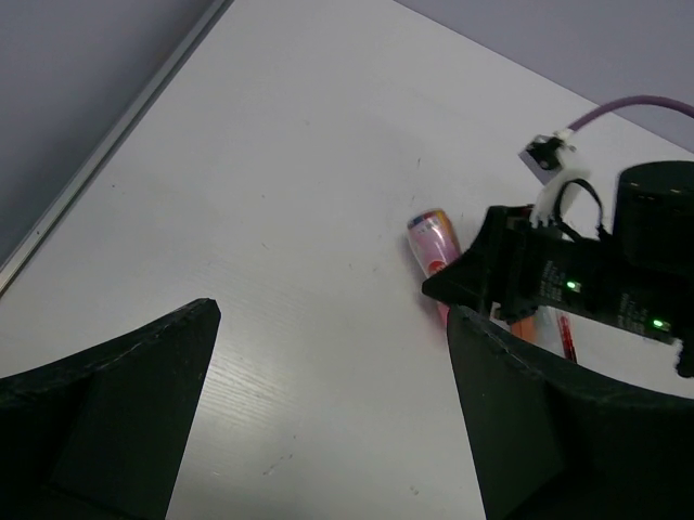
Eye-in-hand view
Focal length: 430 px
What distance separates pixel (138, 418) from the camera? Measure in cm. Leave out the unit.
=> 10
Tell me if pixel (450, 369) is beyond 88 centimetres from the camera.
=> no
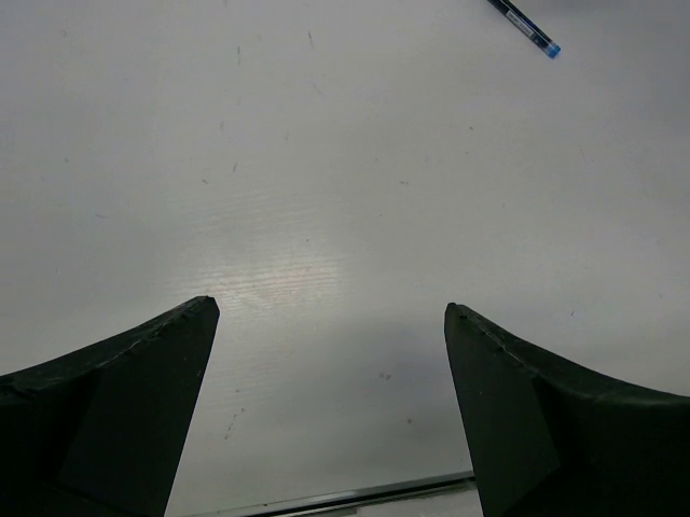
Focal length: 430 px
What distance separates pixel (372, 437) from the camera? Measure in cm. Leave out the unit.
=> 33
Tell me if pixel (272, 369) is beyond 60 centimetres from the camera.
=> no
